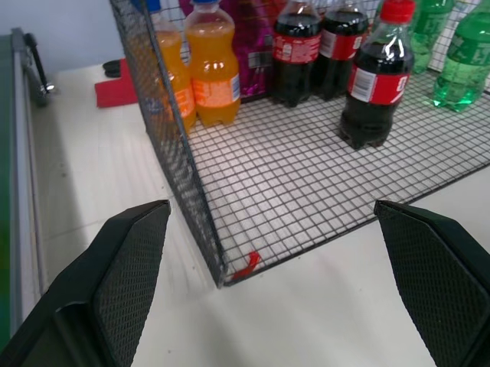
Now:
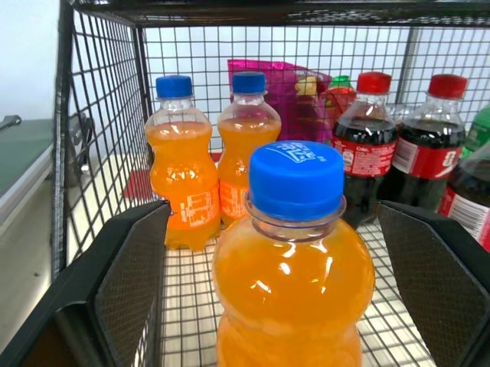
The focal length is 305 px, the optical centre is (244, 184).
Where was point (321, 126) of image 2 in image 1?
[263, 24]
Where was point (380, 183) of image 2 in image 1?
[312, 67]
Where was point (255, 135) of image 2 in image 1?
[216, 38]
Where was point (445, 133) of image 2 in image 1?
[354, 22]
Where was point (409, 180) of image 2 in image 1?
[331, 63]
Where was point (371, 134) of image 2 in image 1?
[303, 28]
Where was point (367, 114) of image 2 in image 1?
[299, 12]
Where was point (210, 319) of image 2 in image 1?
[209, 176]
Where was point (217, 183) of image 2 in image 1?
[190, 81]
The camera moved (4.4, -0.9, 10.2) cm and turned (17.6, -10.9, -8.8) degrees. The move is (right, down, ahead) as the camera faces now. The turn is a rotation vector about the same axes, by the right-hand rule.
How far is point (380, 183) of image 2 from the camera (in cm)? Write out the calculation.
Same point in image 1: (312, 67)
Lens distortion: small
Without the rotation = (312, 67) rotated by (-17.6, 10.9, 8.8) degrees = (381, 178)
Parallax in y = 178 − 183 = -5 px, too small to triangulate
Depth by eye ≈ 29.6 cm
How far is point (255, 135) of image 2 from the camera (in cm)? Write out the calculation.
Same point in image 1: (216, 38)
Lens distortion: small
Without the rotation = (216, 38) rotated by (-17.6, 10.9, 8.8) degrees = (288, 143)
Parallax in x = 288 − 255 = 33 px
Pixels from centre = 288 − 244 = 44 px
Depth = (focal length × move right − pixels from centre × move ahead) / parallax = (305 × 4.4 − 44 × 10.2) / 33 = (1342 − 448.8) / 33 = 893.2 / 33 = 27.1 cm
